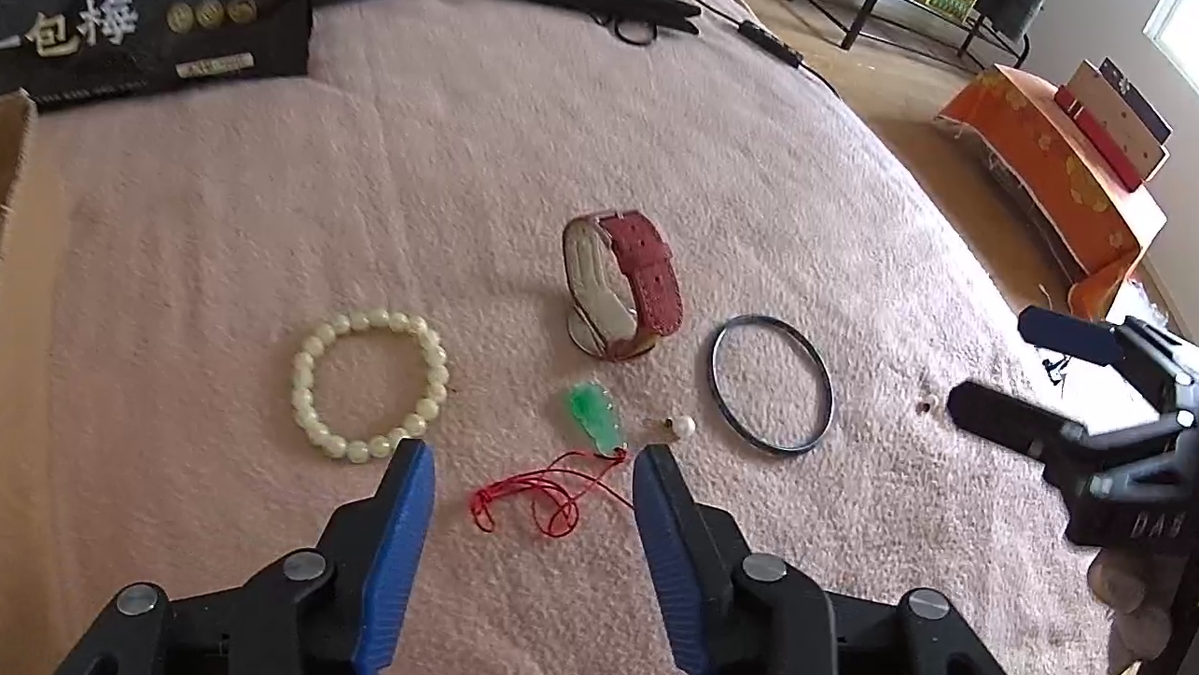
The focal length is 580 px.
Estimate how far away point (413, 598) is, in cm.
16.3
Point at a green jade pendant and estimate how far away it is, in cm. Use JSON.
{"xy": [591, 406], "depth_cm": 21.6}
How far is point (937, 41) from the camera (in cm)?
205.9
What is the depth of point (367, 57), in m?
0.33
